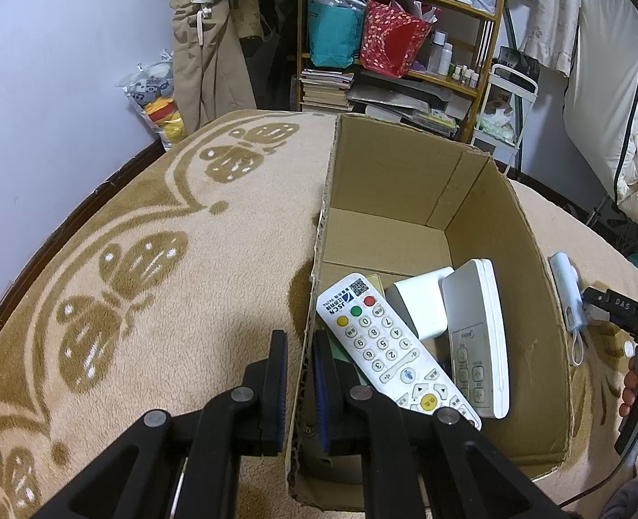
Prompt: How much larger is the depth of the remote at 389,342 than that of the spot at 340,425 (mm)? Return JSON.
Response: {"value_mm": 108}

Prompt: Estimate how far from the lens the cardboard box at 525,287 is. Measure in mm. Return JSON.
Response: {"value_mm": 155}

Prompt: Would the spot at 438,307 be farther from the viewpoint than the spot at 296,96? Return JSON.
Response: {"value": false}

Prompt: am i right that the spot at 507,240 is further from camera than the spot at 204,274
Return JSON.
Response: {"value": false}

Prompt: Give the depth of the spot at 104,433 relative to the camera. Measure in mm. Return JSON.
Response: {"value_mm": 143}

Prompt: Please give distance of the cardboard box at 525,287 from the spot at 296,96. Measure in mm. Return JSON.
Response: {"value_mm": 1094}

Prompt: How far does the camera sit from the spot at 506,357 (mm)? Return JSON.
Response: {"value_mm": 145}

